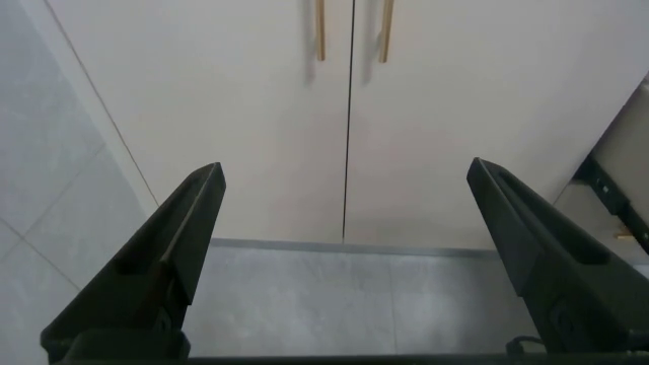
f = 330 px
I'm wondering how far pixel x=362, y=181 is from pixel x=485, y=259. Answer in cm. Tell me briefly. Roughly 44.6 cm in a straight line.
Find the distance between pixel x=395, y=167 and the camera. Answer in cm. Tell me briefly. 58.8 cm or so.
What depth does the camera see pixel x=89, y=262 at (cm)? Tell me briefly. 56.8 cm, roughly.
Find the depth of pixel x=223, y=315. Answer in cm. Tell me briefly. Roughly 76.6 cm from the viewpoint.
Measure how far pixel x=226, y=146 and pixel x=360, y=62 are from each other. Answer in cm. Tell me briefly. Looks like 27.2 cm.
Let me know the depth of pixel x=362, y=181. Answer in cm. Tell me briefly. I'd estimate 61.8 cm.
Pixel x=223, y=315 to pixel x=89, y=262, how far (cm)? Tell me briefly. Straight line: 31.2 cm.
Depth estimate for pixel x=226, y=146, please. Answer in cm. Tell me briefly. Roughly 58.1 cm.
